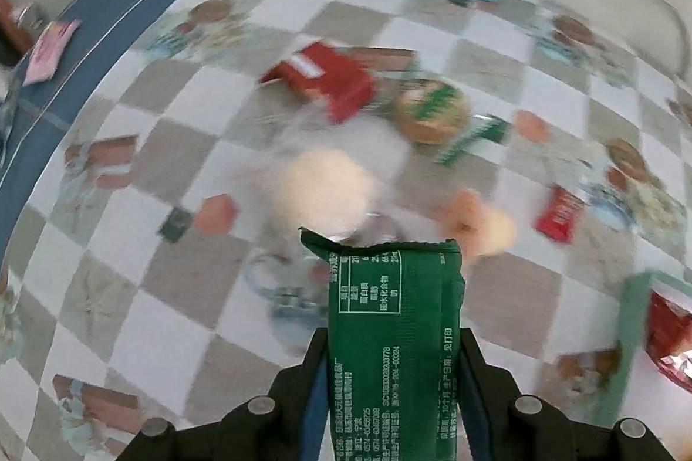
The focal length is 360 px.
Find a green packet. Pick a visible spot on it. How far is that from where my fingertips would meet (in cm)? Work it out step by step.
Where the fingertips would meet: pixel (389, 338), depth ~ 13.1 cm
Green packet: pixel (395, 353), depth ~ 9.9 cm
Ahead = object depth - fingertip depth = 9.9 - 13.1 = -3.2 cm
Right of the fingertips ~ 0.2 cm
Down from the fingertips ~ -0.4 cm
Straight-line distance = sqrt(ahead**2 + right**2 + down**2) = sqrt((-3.2)**2 + 0.2**2 + (-0.4)**2) = 3.2 cm
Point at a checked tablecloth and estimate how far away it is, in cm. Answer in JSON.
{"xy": [204, 289], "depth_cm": 20.4}
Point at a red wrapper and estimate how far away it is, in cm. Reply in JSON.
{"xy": [677, 342], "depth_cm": 17.0}
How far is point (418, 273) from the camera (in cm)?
10.3
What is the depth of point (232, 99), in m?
0.246
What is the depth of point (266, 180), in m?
0.229
